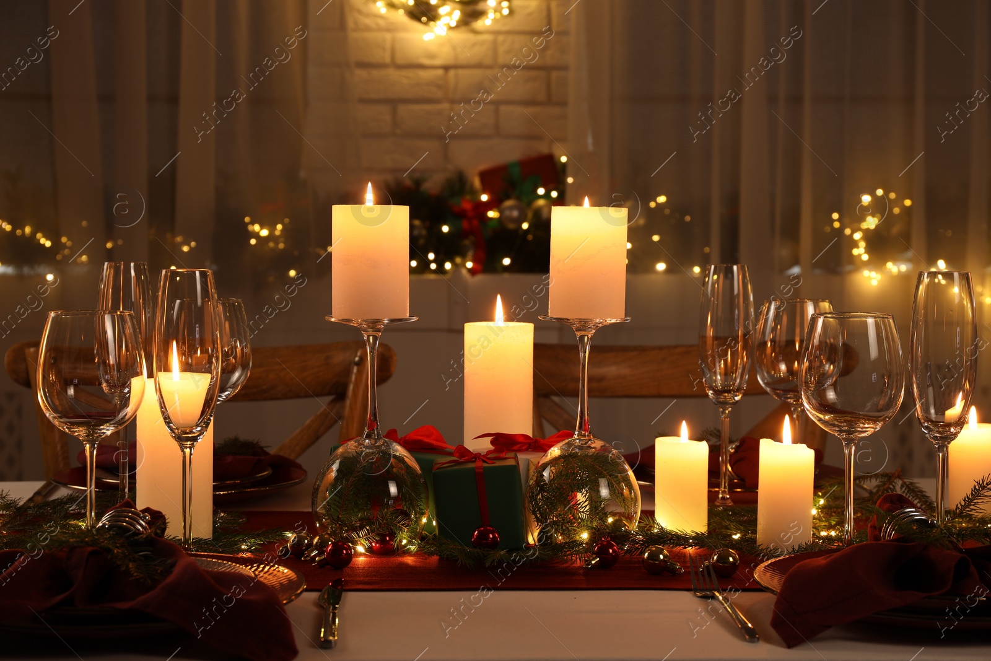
- is the camera less than 2m away from the white pillar candle located at x=171, y=470
Return JSON.
- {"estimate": true}
- Which is the far one, the burning candle located at x=498, y=378 or the red table runner? Return JSON.
- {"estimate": "burning candle"}
- So how far away from us is point x=591, y=474 in this picture? I need it in meters. A rough figure will do. Return JSON.
- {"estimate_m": 1.2}
- Can you tell how far point x=352, y=490 is from the camera? I need it in meters. A rough figure will do. Return JSON.
- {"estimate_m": 1.2}
- Find the depth of point x=678, y=492. I need it in meters. A rough figure will do. Return JSON.
- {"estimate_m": 1.3}
- Between the white pillar candle located at x=171, y=470 and point x=591, y=474, how far is it? I need it in meters. A rough figure will do. Return JSON.
- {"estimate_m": 0.4}
- what depth is point x=921, y=365 at
I need it in meters. A rough figure will do. Return JSON.
- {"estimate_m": 1.2}
- Length of the straight line joining point x=352, y=490 and the burning candle located at x=498, y=378? I need it in meters. A rough figure will do. Return JSON.
- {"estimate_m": 0.2}
